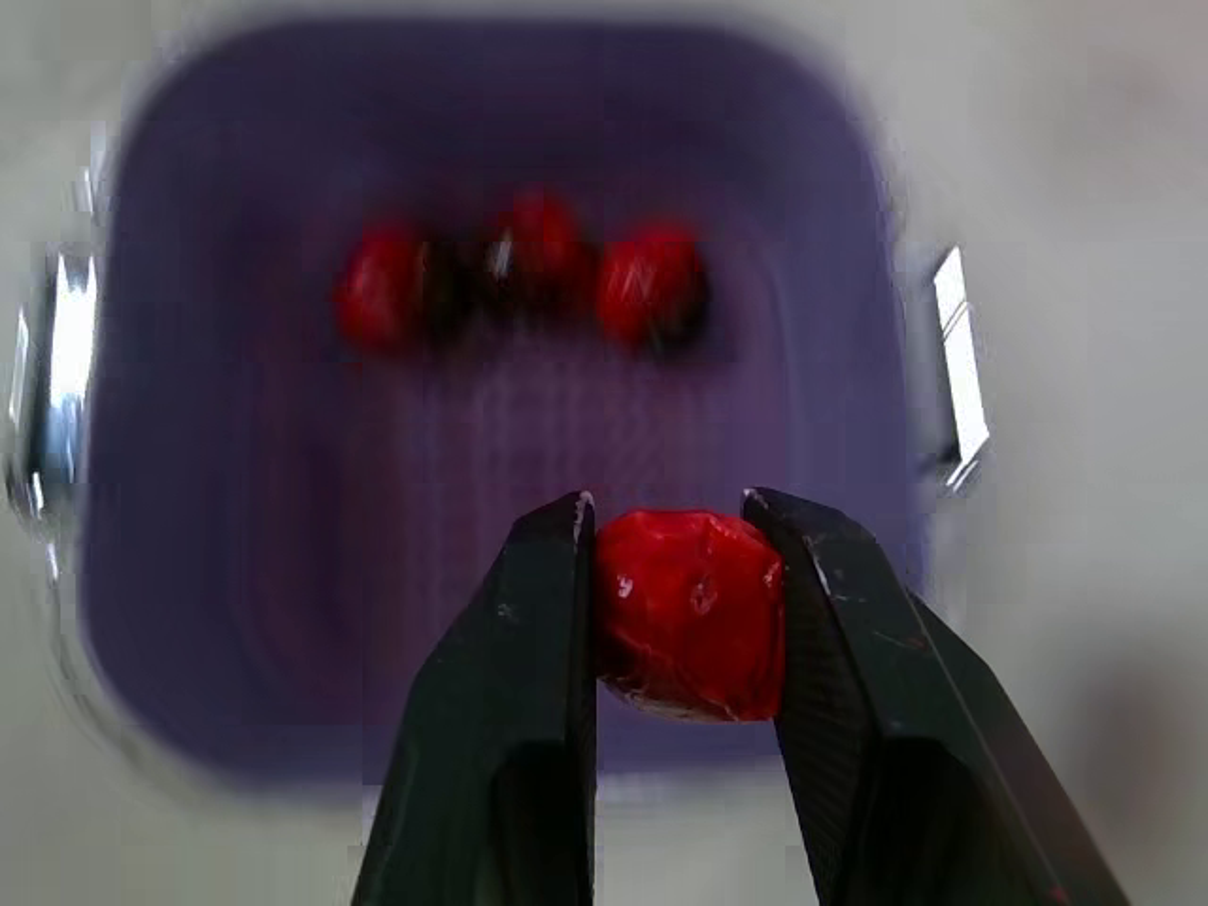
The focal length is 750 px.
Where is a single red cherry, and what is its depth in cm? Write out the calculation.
Pixel: (689, 612)
Endpoints: (689, 510), (689, 718)
Span in the image = 718 - 510 = 208 px
Physical span: about 2.2 cm
Distance = focal length * physical span / span in the image = 750 * 2.2 / 208 = 7.9 cm
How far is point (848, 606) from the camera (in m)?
0.067
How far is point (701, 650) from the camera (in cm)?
7.6
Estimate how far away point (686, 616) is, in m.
0.076
